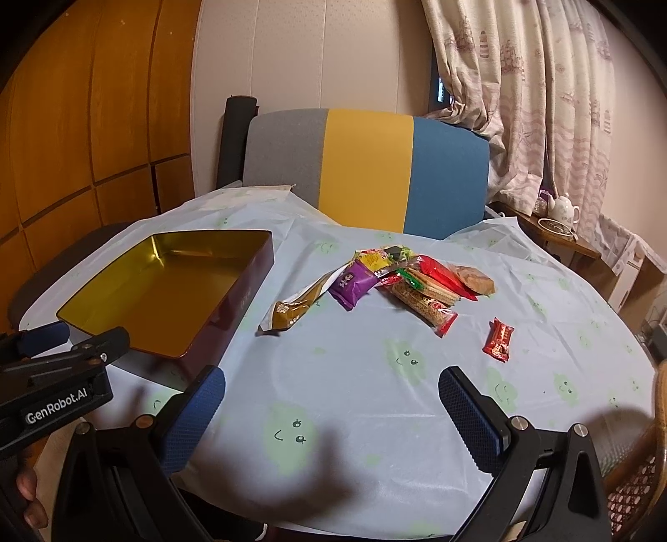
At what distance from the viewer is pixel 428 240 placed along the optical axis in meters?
0.560

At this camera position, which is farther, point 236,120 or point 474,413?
point 236,120

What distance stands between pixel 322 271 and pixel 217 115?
1.420 meters

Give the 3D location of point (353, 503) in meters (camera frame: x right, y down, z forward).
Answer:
(0.016, 0.159, 0.142)

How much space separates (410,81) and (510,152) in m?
0.625

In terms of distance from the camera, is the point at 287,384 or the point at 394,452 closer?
the point at 394,452

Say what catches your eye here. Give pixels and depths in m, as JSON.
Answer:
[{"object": "purple packet", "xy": [352, 285], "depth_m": 0.336}, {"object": "table", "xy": [375, 396], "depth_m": 0.228}, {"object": "small red candy", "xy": [499, 340], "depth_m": 0.280}]

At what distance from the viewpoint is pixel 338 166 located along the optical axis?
100.9 centimetres

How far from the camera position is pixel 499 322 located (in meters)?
0.313

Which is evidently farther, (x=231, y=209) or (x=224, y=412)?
(x=231, y=209)

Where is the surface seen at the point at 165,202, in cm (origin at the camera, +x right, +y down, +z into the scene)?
(-94.0, -50.1, 117.1)

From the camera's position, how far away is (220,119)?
1.166 metres

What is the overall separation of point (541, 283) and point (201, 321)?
2.205ft

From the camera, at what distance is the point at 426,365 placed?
0.265 meters

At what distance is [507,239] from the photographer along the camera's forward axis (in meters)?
0.759

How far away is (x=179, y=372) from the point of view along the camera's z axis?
0.619ft

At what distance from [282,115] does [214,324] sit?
45.22 inches

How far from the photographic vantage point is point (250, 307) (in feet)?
1.081
